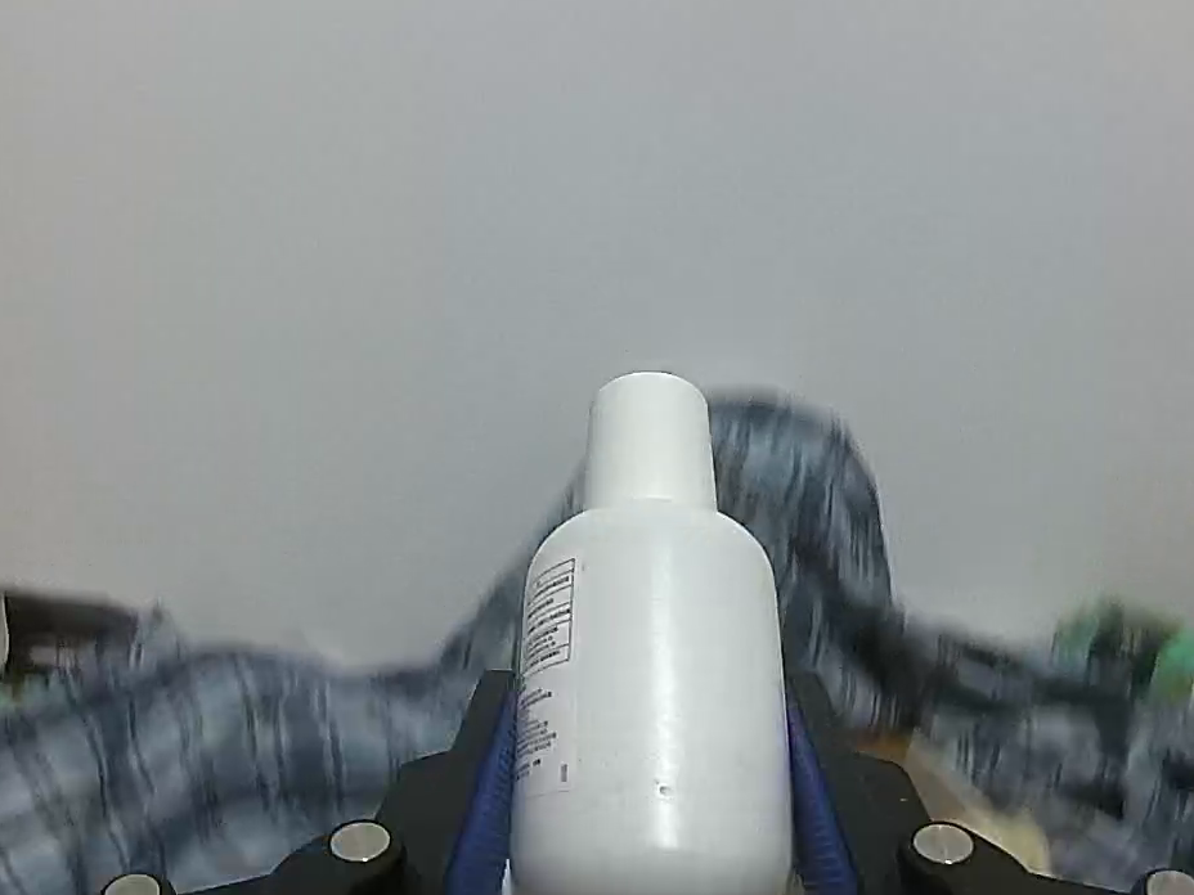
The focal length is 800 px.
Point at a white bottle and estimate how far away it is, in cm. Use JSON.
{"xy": [654, 684], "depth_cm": 10.1}
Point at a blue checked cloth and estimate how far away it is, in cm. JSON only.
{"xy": [183, 788], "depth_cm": 32.0}
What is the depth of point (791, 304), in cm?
53.0
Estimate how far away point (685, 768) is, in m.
0.094
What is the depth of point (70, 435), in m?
0.442
